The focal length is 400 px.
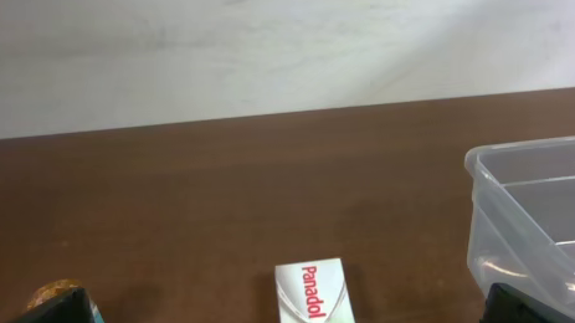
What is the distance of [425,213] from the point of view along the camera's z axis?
1.263 ft

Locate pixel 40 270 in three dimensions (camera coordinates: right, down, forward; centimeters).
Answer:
(-21.9, 9.6, 35.6)

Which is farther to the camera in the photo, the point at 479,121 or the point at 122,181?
the point at 479,121

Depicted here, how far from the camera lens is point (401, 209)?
0.393 meters

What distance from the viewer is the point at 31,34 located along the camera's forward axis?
21.46 inches

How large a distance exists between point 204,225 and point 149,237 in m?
0.052

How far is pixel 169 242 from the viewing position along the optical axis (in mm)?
376

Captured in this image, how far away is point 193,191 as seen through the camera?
0.446 m

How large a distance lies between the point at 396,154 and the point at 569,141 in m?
0.210

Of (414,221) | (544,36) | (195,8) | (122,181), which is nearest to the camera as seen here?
(414,221)

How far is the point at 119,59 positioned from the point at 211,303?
40.1 centimetres

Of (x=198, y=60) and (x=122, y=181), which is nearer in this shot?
(x=122, y=181)

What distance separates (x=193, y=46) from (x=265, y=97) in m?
0.125

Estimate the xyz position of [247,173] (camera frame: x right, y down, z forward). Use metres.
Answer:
(-0.046, 0.014, 0.472)

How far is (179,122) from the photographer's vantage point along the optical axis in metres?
0.614

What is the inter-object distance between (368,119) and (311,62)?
116 millimetres

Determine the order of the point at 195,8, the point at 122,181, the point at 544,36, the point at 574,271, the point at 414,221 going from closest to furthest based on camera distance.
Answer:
1. the point at 574,271
2. the point at 414,221
3. the point at 122,181
4. the point at 195,8
5. the point at 544,36

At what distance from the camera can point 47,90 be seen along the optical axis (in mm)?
582

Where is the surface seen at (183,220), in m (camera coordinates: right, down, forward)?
(-0.104, 0.059, 0.403)

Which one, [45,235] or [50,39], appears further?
[50,39]

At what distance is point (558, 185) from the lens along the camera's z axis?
30.5cm

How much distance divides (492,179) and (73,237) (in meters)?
0.371

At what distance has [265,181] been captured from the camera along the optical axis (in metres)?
0.453
